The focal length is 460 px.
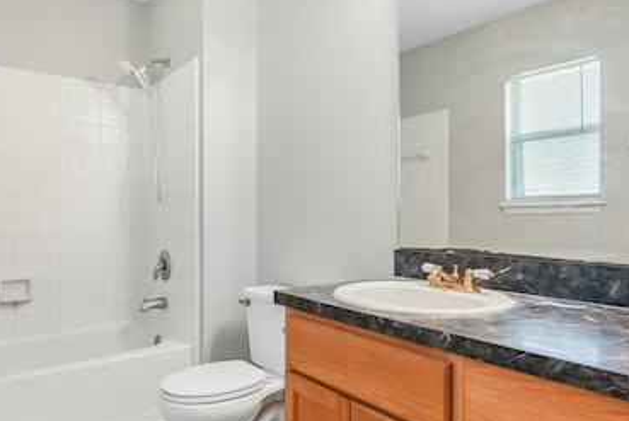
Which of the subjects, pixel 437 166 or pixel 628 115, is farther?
pixel 437 166

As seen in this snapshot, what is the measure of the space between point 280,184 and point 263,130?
0.33 m

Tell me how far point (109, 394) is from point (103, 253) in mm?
946

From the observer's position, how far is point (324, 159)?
203 cm

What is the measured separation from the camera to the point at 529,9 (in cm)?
140

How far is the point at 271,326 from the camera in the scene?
6.53 feet

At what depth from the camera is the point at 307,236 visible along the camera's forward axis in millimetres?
2114

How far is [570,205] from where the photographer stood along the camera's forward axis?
4.27 feet

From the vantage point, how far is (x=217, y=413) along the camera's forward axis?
1.61 m

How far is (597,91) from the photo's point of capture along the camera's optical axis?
1256mm

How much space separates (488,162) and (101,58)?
2.35 metres

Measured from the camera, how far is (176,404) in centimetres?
159

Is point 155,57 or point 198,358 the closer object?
point 198,358

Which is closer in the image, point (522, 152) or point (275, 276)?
point (522, 152)

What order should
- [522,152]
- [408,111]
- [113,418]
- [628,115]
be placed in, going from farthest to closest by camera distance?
[113,418]
[408,111]
[522,152]
[628,115]

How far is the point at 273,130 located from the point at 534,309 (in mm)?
1540

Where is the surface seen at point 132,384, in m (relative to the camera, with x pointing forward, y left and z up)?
(2.12, 0.88, -0.83)

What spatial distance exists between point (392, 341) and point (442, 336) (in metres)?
0.15

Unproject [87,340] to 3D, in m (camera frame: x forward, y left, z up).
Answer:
(2.57, 1.33, -0.76)

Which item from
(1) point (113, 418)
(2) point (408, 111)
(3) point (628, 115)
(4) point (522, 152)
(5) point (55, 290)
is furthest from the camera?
(5) point (55, 290)

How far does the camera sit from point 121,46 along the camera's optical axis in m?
2.79

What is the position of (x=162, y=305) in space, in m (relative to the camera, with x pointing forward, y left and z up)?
(2.51, 0.86, -0.54)

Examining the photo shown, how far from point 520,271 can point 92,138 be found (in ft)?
7.94
